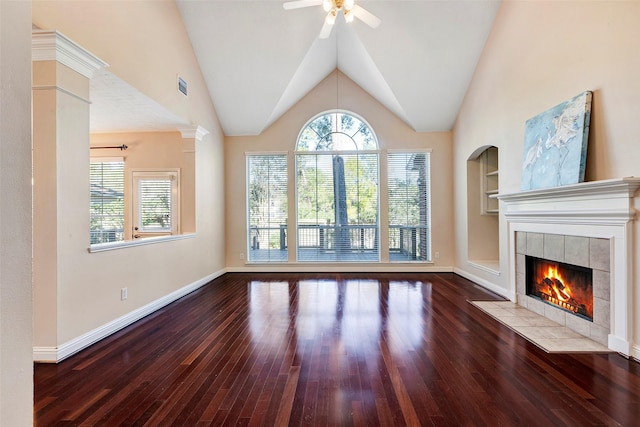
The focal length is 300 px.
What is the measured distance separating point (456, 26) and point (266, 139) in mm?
3862

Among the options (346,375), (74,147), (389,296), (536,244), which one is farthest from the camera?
(389,296)

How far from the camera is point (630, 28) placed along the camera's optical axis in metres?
2.48

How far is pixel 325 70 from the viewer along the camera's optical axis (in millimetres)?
5961

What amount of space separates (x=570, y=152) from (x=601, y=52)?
0.90 meters

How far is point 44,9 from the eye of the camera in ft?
8.05

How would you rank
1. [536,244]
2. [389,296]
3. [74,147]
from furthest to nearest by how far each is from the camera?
[389,296] → [536,244] → [74,147]

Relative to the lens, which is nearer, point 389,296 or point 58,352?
point 58,352

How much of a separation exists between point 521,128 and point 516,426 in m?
3.53

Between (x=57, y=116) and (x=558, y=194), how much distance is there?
4.81 meters

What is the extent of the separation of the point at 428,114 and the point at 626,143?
355 centimetres

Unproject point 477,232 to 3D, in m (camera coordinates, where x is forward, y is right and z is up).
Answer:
(5.54, 2.91, -0.35)

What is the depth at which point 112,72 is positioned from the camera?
10.3 feet

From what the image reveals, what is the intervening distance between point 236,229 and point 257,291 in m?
1.94

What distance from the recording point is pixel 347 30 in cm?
492

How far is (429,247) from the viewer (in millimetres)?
6219

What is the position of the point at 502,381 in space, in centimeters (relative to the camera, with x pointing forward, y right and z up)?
(219, 133, -122)

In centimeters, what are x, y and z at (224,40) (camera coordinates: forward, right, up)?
(471, -150, 271)

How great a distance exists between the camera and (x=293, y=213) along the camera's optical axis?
248 inches

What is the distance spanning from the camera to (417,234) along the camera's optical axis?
625 centimetres

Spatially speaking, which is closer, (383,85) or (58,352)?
(58,352)

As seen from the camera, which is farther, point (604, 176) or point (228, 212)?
point (228, 212)

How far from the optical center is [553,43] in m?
3.31
